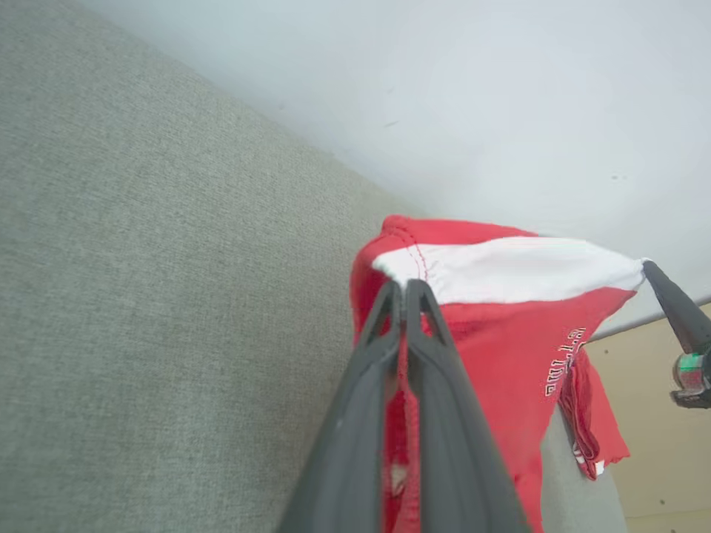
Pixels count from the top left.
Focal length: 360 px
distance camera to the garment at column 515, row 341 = 139 mm
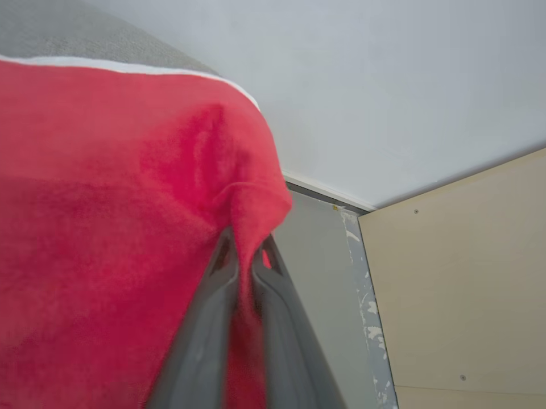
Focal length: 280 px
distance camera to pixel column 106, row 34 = 240 mm
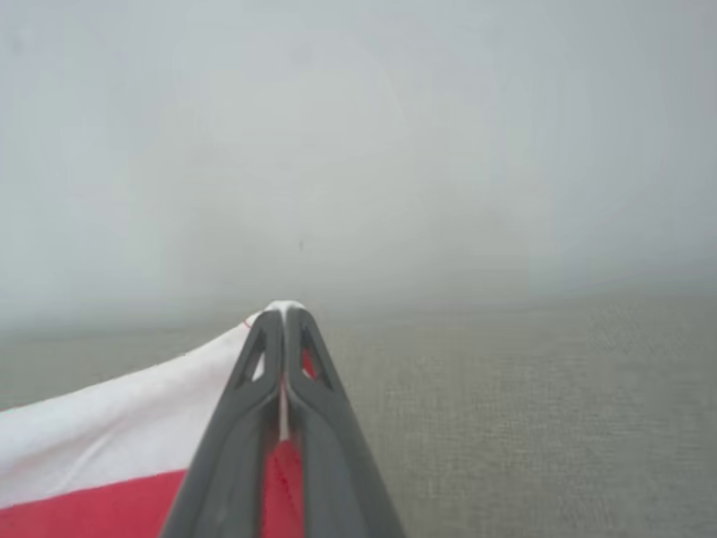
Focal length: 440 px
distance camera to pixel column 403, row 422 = 282 mm
